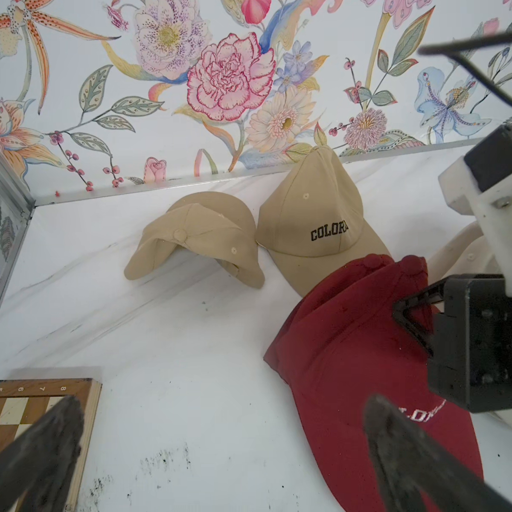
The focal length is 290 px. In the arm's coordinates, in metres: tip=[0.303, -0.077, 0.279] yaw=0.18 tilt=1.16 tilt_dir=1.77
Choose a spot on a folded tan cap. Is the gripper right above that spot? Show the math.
Folded tan cap: at (199, 235)
Going straight down, the gripper lands at: (235, 473)
Gap right in the image ≈ -0.036 m
Gap up in the image ≈ 0.217 m
Image right, in the arm's axes = (cos(yaw), sin(yaw)) = (cos(0.18), sin(0.18)) = (0.984, 0.179)
Image up, in the arm's axes = (-sin(yaw), cos(yaw)) = (-0.179, 0.984)
Move = gap right · image right + gap up · image up = -0.036 · (0.984, 0.179) + 0.217 · (-0.179, 0.984) = (-0.074, 0.207) m
New position = tip + move = (0.303, -0.077) + (-0.074, 0.207) = (0.229, 0.130) m
Distance to move = √((-0.074)² + 0.207²) = 0.220 m
Lined up (within 0.02 m)? 0.220 ≥ 0.02, so no
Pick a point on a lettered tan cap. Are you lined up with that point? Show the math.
Lettered tan cap: at (310, 212)
Going straight down, the gripper lands at: (235, 473)
Gap right in the image ≈ 0.116 m
Gap up in the image ≈ 0.276 m
Image right, in the arm's axes = (cos(yaw), sin(yaw)) = (cos(0.18), sin(0.18)) = (0.984, 0.179)
Image up, in the arm's axes = (-sin(yaw), cos(yaw)) = (-0.179, 0.984)
Move = gap right · image right + gap up · image up = 0.116 · (0.984, 0.179) + 0.276 · (-0.179, 0.984) = (0.065, 0.292) m
New position = tip + move = (0.303, -0.077) + (0.065, 0.292) = (0.368, 0.215) m
Distance to move = √(0.065² + 0.292²) = 0.299 m
Lined up (within 0.02 m)? 0.299 ≥ 0.02, so no
